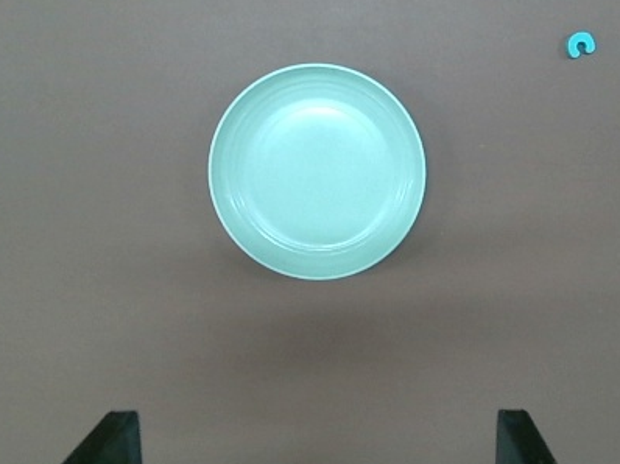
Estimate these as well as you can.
Q1. Figure out the three-component gripper-frame offset to the green plate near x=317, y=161.
A1. 3 centimetres left, 6 centimetres up, 41 centimetres forward

